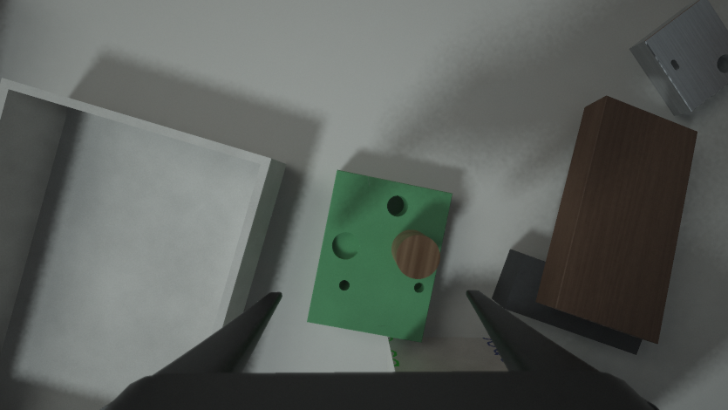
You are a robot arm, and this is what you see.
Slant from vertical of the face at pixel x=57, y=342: 90°
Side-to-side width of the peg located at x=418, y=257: 1.0 inches
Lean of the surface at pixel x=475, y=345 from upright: 0°
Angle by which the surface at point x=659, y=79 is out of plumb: 0°
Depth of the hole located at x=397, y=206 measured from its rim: 0.7 inches
